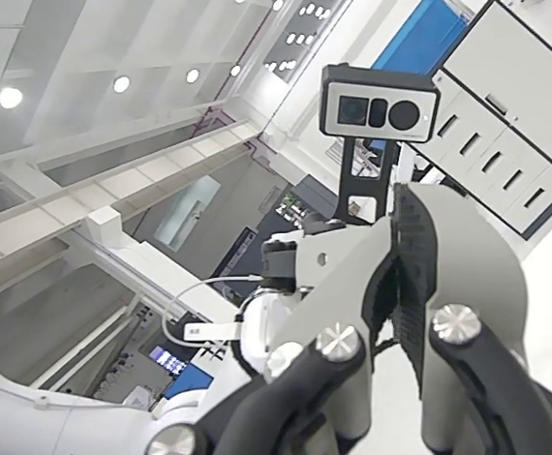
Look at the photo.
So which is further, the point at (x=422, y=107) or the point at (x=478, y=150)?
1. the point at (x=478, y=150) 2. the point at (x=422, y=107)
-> 1.
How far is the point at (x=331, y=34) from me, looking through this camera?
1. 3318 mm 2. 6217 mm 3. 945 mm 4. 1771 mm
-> 2.
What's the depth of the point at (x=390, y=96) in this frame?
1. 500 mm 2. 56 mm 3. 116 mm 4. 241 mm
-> 4.
